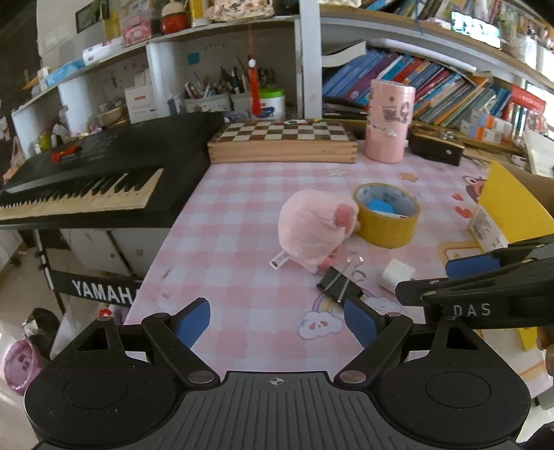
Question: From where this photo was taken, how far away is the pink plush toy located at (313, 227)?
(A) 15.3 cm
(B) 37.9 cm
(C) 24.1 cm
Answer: (C)

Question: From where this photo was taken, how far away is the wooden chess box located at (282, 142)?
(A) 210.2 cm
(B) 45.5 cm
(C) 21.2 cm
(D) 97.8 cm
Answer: (B)

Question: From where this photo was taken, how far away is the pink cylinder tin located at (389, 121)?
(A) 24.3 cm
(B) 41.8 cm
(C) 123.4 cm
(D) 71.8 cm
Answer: (B)

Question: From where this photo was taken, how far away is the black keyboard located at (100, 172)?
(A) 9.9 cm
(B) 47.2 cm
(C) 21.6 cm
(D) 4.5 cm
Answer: (B)

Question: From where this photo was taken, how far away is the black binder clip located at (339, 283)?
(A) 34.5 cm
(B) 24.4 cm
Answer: (B)

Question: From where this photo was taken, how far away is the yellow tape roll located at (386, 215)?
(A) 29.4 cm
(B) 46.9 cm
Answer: (A)

